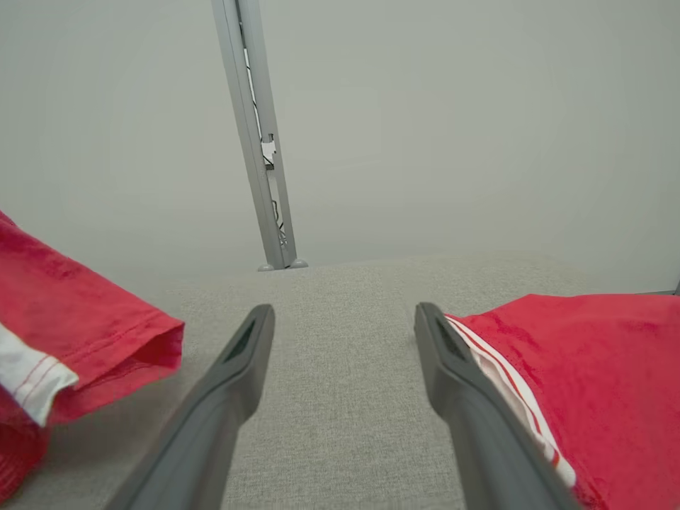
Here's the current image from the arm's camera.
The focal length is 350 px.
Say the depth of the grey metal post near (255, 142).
695 millimetres
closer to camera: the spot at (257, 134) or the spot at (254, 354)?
the spot at (254, 354)
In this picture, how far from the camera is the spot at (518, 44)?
662 millimetres
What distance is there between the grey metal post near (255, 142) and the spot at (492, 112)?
466 millimetres
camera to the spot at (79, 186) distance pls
692 millimetres
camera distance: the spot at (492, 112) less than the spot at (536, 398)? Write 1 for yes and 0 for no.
0
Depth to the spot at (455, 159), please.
728 millimetres
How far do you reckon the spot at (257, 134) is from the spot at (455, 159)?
397 millimetres
